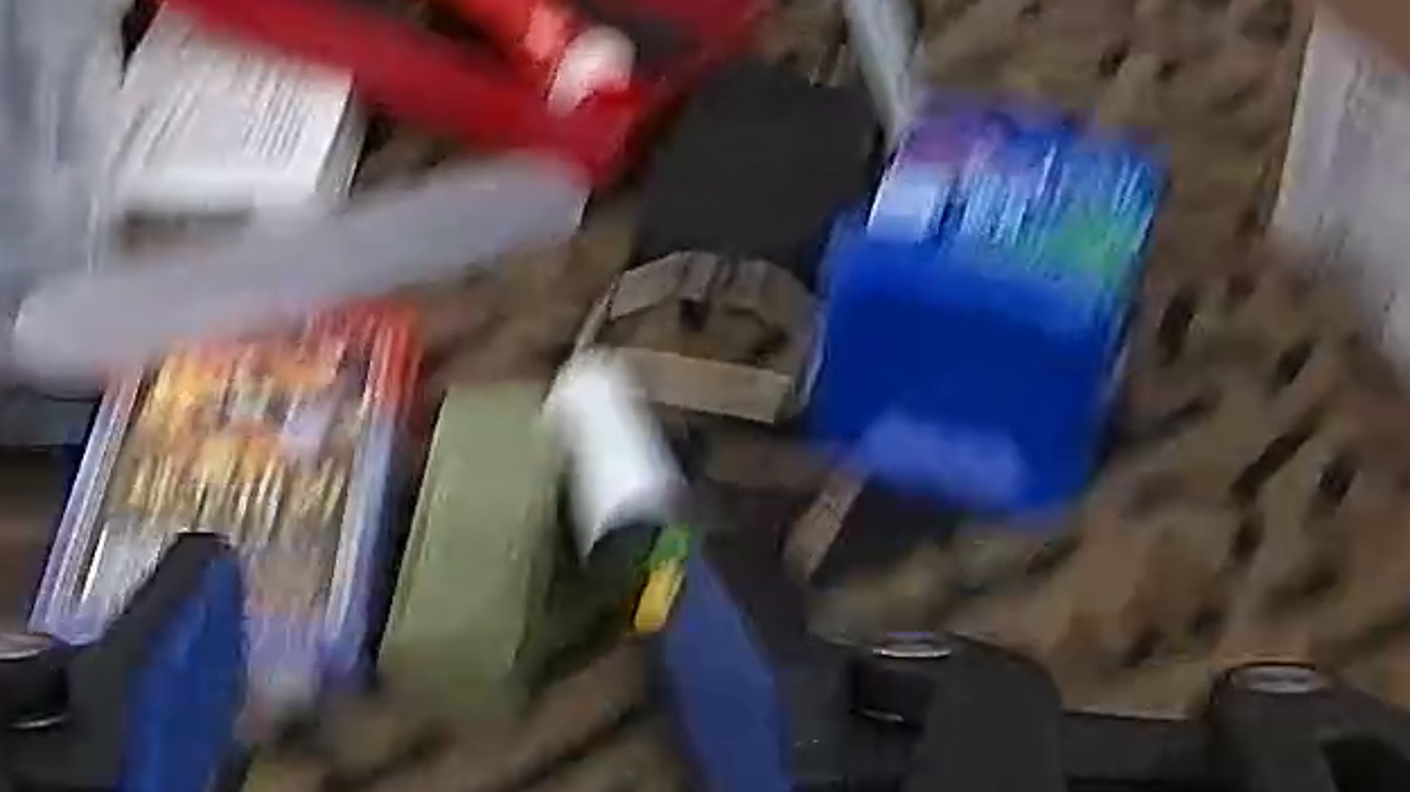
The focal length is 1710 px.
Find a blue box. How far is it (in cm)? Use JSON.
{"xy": [980, 285], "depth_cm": 26.1}
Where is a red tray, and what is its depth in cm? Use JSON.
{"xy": [450, 5], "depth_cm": 40.8}
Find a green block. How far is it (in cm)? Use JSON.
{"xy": [474, 542], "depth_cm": 26.2}
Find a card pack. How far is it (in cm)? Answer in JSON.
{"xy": [235, 468], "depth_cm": 28.2}
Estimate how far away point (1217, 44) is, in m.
0.421
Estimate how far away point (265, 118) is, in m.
0.375
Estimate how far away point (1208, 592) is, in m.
0.259
